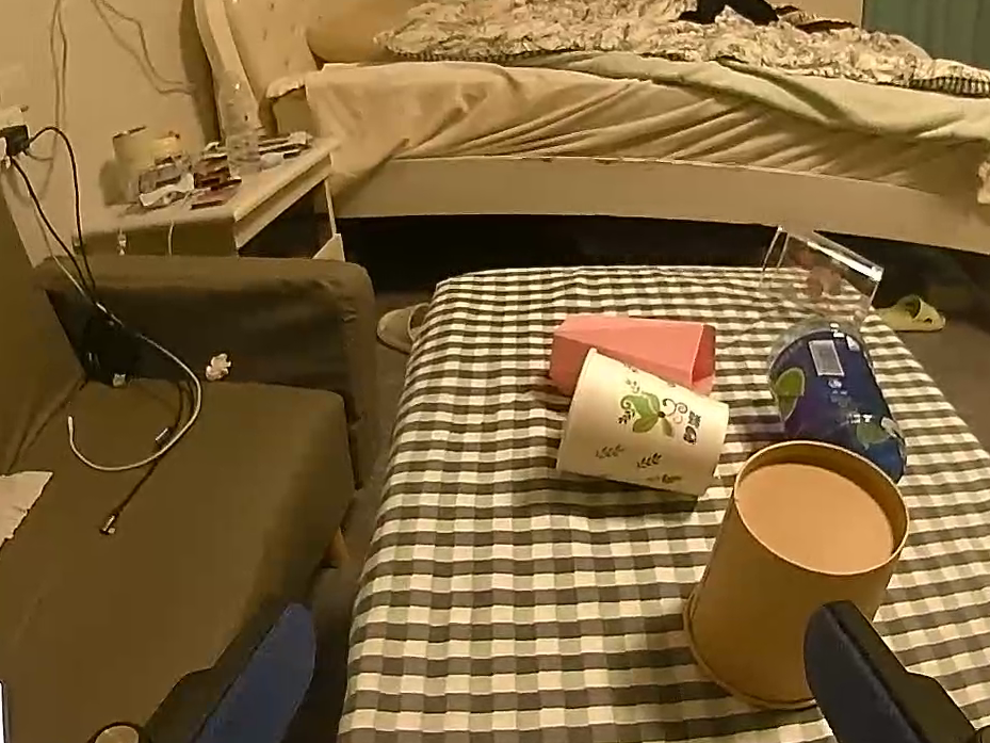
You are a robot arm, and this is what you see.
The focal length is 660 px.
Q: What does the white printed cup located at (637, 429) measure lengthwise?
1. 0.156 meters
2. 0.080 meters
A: 2
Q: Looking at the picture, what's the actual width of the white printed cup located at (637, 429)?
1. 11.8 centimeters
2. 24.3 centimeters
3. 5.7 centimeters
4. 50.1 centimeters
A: 3
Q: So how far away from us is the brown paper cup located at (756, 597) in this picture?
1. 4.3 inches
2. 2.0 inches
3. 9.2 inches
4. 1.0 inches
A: 3
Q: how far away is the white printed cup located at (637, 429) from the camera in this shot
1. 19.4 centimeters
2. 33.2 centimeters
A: 2
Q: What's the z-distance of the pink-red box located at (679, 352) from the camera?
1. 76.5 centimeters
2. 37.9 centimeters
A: 2
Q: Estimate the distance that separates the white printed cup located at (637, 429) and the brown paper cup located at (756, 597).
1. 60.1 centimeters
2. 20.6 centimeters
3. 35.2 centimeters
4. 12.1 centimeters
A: 4
